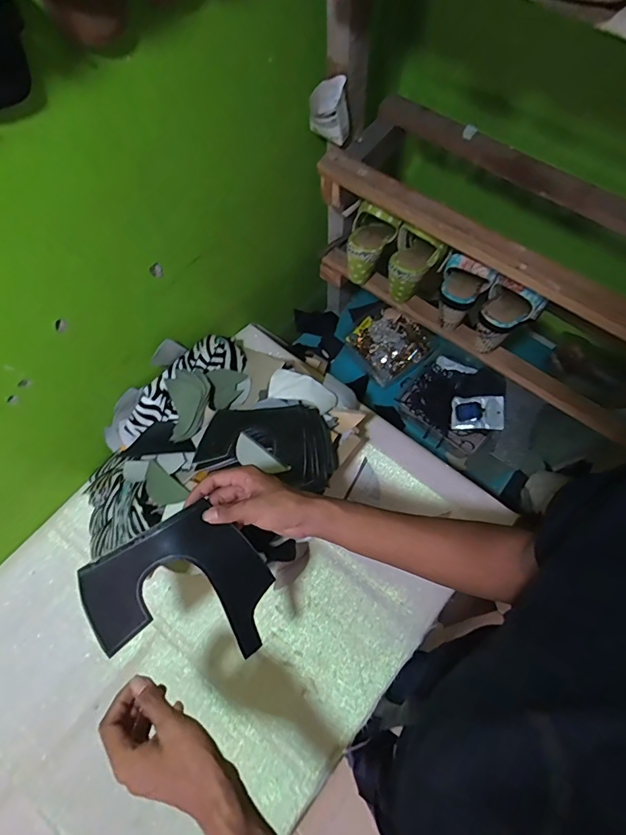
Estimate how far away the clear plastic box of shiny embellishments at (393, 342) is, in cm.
98.5
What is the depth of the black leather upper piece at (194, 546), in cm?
48.7
